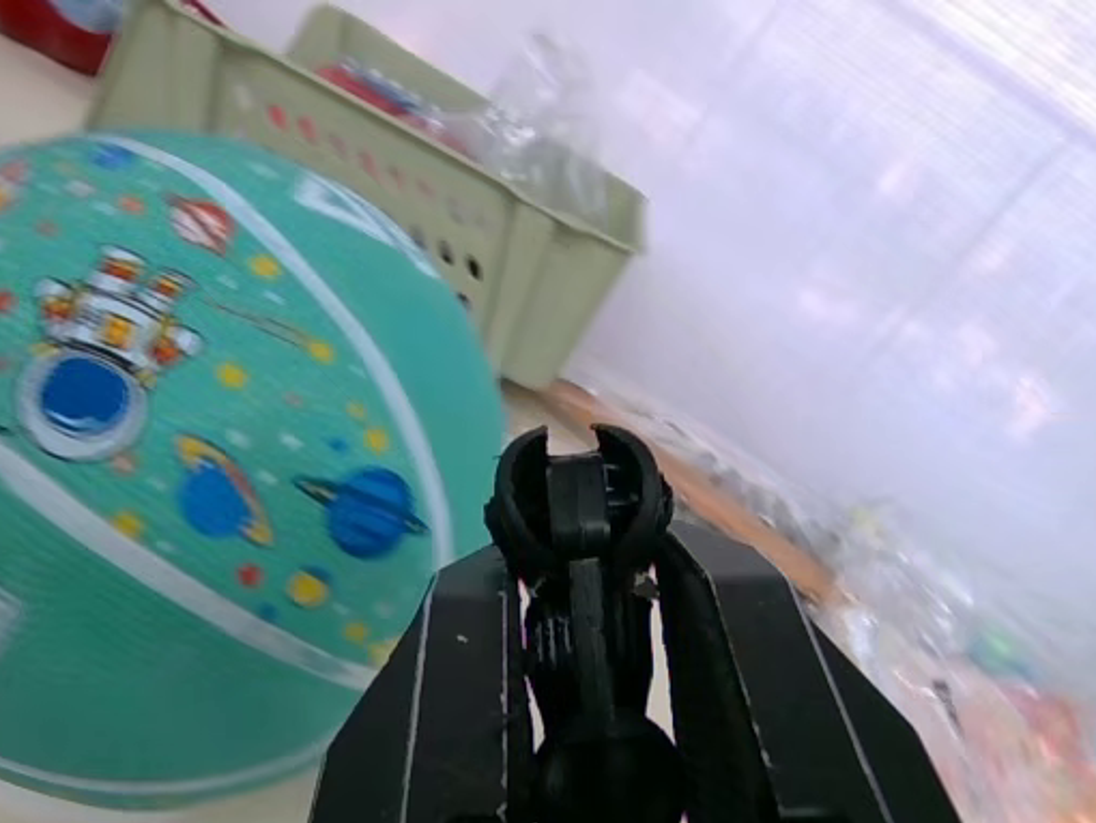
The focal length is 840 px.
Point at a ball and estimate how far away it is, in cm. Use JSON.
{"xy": [160, 420], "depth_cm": 15.2}
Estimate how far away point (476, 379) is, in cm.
21.1
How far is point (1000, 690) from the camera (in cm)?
52.2
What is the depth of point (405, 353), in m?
0.190
